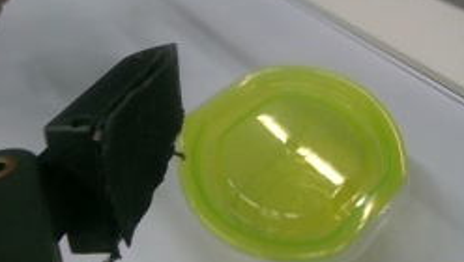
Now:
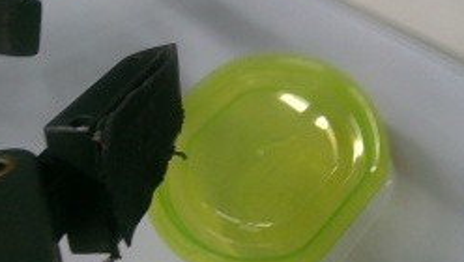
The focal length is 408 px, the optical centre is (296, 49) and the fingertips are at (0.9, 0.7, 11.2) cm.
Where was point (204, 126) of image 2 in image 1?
[235, 123]
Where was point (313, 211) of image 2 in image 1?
[334, 207]
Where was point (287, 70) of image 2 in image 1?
[312, 81]
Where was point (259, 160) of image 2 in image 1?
[284, 157]
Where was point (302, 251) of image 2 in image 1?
[325, 240]
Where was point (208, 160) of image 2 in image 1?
[238, 153]
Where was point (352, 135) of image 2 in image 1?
[371, 144]
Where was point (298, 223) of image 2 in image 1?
[320, 217]
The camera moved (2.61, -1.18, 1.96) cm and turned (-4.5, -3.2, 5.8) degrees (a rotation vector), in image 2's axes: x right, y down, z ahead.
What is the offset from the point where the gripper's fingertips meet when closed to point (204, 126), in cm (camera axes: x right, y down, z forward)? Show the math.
In image 1: (235, 123)
Lens distortion: small
With the camera's turn undone = (235, 123) rotated by (4.5, 3.2, -5.8) degrees = (265, 95)
Disparity in x = 265 - 204 = 61 px
Pixels from centre = 265 - 296 = -31 px
Depth = (focal length · move right - pixels from centre · move ahead) / disparity = (408 · 2.61 - (-31) · 1.96) / 61 = (1064.88 - (-60.76)) / 61 = 1125.64 / 61 = 18.5 cm
Right of the camera = (x - centre x) · depth / focal length = (204 - 296) · 18.5 / 408 = -4.2 cm
Down from the camera = (y - centre y) · depth / focal length = (126 - 49) · 18.5 / 408 = 3.5 cm
From the fingertips = (right, down, depth) - fingertips = (-4.2, 3.5, 18.5) - (0.9, 0.7, 11.2) = (-5.1, 2.8, 7.3) cm
Would the fingertips close on that exact spot? no
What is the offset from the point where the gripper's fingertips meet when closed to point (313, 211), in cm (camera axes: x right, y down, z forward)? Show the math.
In image 1: (334, 207)
Lens distortion: small
With the camera's turn undone = (334, 207) rotated by (4.5, 3.2, -5.8) degrees = (370, 167)
Disparity in x = 370 - 313 = 57 px
Pixels from centre = 370 - 296 = 74 px
Depth = (focal length · move right - pixels from centre · move ahead) / disparity = (408 · 2.61 - 74 · 1.96) / 57 = (1064.88 - 145.04) / 57 = 919.84 / 57 = 16.1 cm
Right of the camera = (x - centre x) · depth / focal length = (313 - 296) · 16.1 / 408 = 0.7 cm
Down from the camera = (y - centre y) · depth / focal length = (211 - 49) · 16.1 / 408 = 6.4 cm
From the fingertips = (right, down, depth) - fingertips = (0.7, 6.4, 16.1) - (0.9, 0.7, 11.2) = (-0.2, 5.7, 4.9) cm
Would the fingertips close on that exact spot? no
